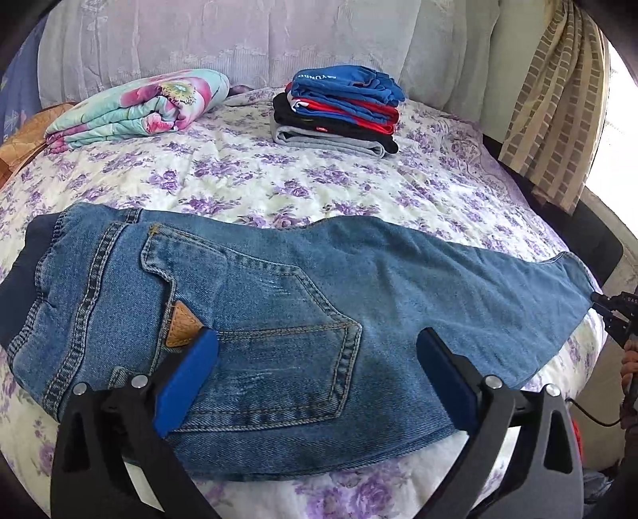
Prompt: Guess how far the purple-flowered bedspread at (279, 180) is from the lens. No need to be exact. Reply in plain English.
Response: About 299 mm.

Prompt: Does the folded floral blanket at (136, 108) or the tan leather tag at (180, 329) sit farther from the camera? Reply in plain English.
Response: Probably the folded floral blanket.

Prompt: Give the depth of point (170, 425) relative to the camera. No need to be exact. Reply in plain English.
Response: 55 mm from the camera.

Prompt: Depth to point (421, 315), please. No need to be exact. Reply in plain English.
Response: Point (421, 315) sits about 143 mm away.

Prompt: What is the depth value of point (241, 58)? No need to be exact. Reply in plain English.
Response: Somewhere near 567 mm.

Prompt: What distance is point (382, 205) from the camera at? No need to be exact. Reply in plain English.
Response: 288 mm, roughly.

Prompt: Measure the straight-line distance from the folded floral blanket at (136, 108) to the purple-flowered bedspread at (279, 180). No need to be exact. Reply in plain English.
Response: I'd say 372 mm.

Prompt: From where this photo was taken, how far away is point (307, 117)? No need to be exact. Reply in plain English.
Response: Its depth is about 394 mm.

